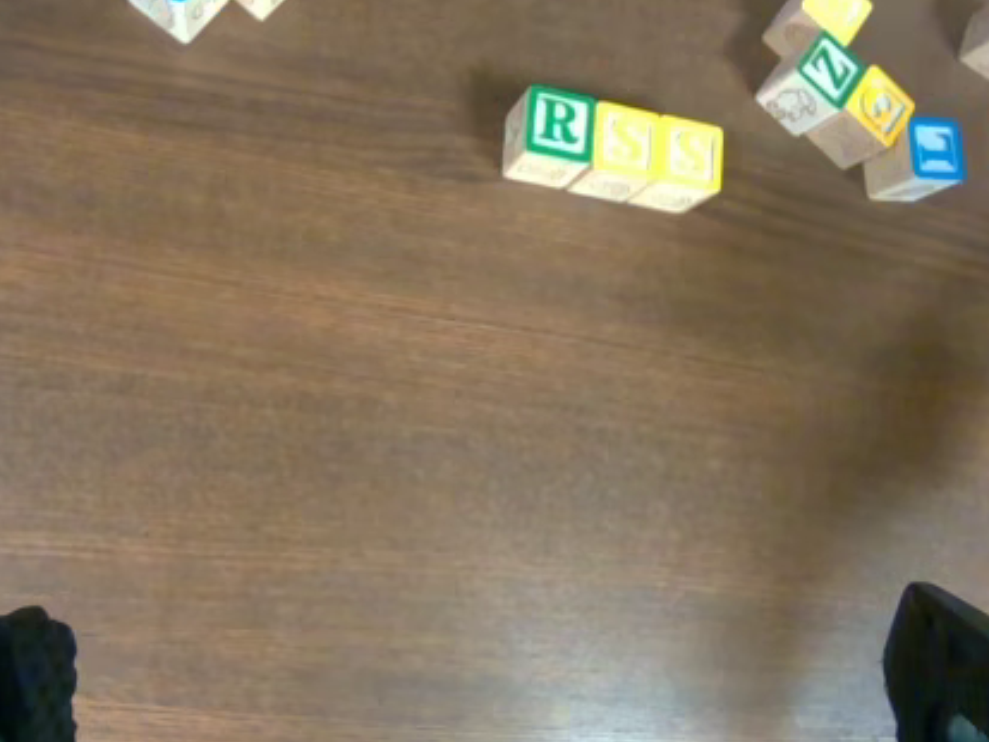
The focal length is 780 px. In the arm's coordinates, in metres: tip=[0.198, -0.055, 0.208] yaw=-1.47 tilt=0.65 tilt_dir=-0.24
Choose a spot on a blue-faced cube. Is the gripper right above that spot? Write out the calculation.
Blue-faced cube: at (176, 1)
Going straight down, the gripper lands at: (310, 536)
Error right in the picture ~ -0.060 m
Error up in the picture ~ 0.199 m
Picture right, in the arm's axes = (cos(yaw), sin(yaw)) = (cos(-1.47), sin(-1.47)) = (0.101, -0.995)
Picture up, in the arm's axes = (-sin(yaw), cos(yaw)) = (0.995, 0.101)
Move = error right * picture right + error up * picture up = -0.060 * (0.101, -0.995) + 0.199 * (0.995, 0.101) = (0.192, 0.080) m
Goal = tip + move = (0.198, -0.055) + (0.192, 0.080) = (0.390, 0.025) m
Length of the move = sqrt(0.192**2 + 0.080**2) = 0.208 m
Lined up (within 0.02 m)? 0.208 >= 0.02, so no
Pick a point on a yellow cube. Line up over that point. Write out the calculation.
Yellow cube: at (856, 135)
Going straight down, the gripper lands at: (310, 536)
Error right in the picture ~ 0.250 m
Error up in the picture ~ 0.191 m
Picture right, in the arm's axes = (cos(yaw), sin(yaw)) = (cos(-1.47), sin(-1.47)) = (0.101, -0.995)
Picture up, in the arm's axes = (-sin(yaw), cos(yaw)) = (0.995, 0.101)
Move = error right * picture right + error up * picture up = 0.250 * (0.101, -0.995) + 0.191 * (0.995, 0.101) = (0.215, -0.229) m
Goal = tip + move = (0.198, -0.055) + (0.215, -0.229) = (0.413, -0.284) m
Length of the move = sqrt(0.215**2 + (-0.229)**2) = 0.314 m
Already lined up (within 0.02 m)? 0.314 >= 0.02, so no
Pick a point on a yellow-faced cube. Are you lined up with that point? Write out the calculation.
Yellow-faced cube: at (686, 142)
Going straight down, the gripper lands at: (310, 536)
Error right in the picture ~ 0.152 m
Error up in the picture ~ 0.170 m
Picture right, in the arm's axes = (cos(yaw), sin(yaw)) = (cos(-1.47), sin(-1.47)) = (0.101, -0.995)
Picture up, in the arm's axes = (-sin(yaw), cos(yaw)) = (0.995, 0.101)
Move = error right * picture right + error up * picture up = 0.152 * (0.101, -0.995) + 0.170 * (0.995, 0.101) = (0.185, -0.134) m
Goal = tip + move = (0.198, -0.055) + (0.185, -0.134) = (0.383, -0.189) m
Length of the move = sqrt(0.185**2 + (-0.134)**2) = 0.228 m
Lined up (within 0.02 m)? 0.228 >= 0.02, so no
